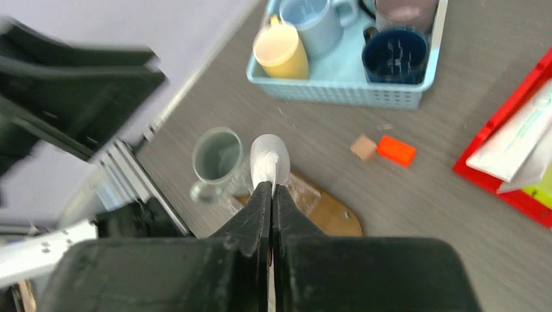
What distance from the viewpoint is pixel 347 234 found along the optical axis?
417 millimetres

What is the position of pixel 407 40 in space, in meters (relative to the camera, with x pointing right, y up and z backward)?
(0.191, 0.171, -0.410)

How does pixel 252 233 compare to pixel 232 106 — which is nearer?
pixel 252 233

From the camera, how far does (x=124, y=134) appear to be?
73.1 centimetres

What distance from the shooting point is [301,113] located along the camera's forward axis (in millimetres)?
532

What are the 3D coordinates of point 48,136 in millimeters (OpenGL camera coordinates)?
(-158, 14, -192)

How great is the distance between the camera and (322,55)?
541 mm

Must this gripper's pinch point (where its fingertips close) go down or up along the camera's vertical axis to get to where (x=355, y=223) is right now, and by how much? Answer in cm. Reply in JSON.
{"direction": "down", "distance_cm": 8.1}

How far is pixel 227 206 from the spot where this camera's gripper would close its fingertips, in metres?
0.399

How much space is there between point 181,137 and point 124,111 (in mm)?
436

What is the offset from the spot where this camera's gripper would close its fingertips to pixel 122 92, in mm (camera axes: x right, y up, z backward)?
(-114, 65, -60)

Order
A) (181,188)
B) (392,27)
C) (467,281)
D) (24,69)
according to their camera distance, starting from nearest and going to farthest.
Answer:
(467,281) → (24,69) → (392,27) → (181,188)

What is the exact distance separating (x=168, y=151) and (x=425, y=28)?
0.550 m

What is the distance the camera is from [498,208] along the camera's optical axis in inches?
14.61

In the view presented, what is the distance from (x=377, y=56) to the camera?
0.443 meters

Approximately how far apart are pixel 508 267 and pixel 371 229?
16.9cm

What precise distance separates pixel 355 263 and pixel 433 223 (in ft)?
1.409

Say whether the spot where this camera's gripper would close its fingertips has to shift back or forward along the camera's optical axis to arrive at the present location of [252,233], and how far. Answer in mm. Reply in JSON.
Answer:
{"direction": "back", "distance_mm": 68}

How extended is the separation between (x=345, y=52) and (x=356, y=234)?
1.085 ft

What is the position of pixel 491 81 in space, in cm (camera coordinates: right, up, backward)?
(32.0, 11.3, -41.7)

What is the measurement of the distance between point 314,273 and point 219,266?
0.036ft

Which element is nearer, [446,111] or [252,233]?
[252,233]

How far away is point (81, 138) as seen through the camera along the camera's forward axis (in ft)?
0.673

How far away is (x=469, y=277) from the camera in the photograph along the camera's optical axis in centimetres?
36.3

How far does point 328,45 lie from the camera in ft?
1.717

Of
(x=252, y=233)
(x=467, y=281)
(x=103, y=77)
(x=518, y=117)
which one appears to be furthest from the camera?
(x=518, y=117)

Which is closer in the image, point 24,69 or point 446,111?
point 24,69
